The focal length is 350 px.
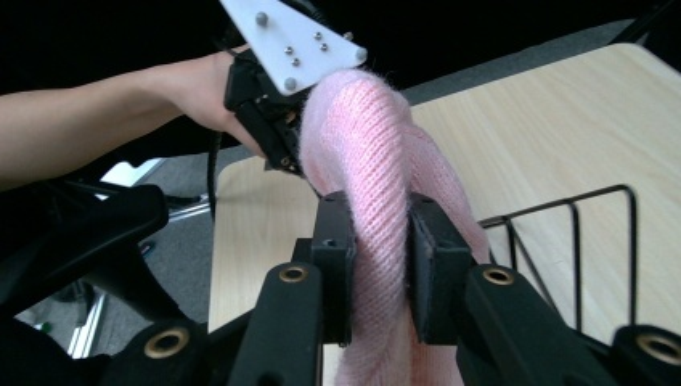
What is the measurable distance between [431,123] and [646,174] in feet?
0.765

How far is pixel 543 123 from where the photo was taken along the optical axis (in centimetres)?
42.1

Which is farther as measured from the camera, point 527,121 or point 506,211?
point 527,121

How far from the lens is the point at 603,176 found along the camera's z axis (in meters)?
0.362

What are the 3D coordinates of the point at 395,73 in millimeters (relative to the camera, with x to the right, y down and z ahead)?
(189, -403, 1177)

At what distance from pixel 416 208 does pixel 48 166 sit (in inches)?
16.77

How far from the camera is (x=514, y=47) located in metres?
1.197

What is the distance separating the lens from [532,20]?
1142 millimetres

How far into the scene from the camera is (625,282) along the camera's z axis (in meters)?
0.302

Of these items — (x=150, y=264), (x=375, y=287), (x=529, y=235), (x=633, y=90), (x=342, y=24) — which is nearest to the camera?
(x=375, y=287)

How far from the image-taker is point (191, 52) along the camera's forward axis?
0.947 meters

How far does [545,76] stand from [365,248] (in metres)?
0.492

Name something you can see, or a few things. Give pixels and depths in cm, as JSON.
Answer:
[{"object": "cloth", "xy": [378, 200], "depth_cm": 8.7}]

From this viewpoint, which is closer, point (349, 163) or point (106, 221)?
point (349, 163)

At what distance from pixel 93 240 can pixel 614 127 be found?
2.045 feet

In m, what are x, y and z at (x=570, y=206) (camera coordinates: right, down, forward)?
(0.235, 0.014, 0.352)

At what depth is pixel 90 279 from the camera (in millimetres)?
479

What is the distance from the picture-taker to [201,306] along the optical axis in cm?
112.7
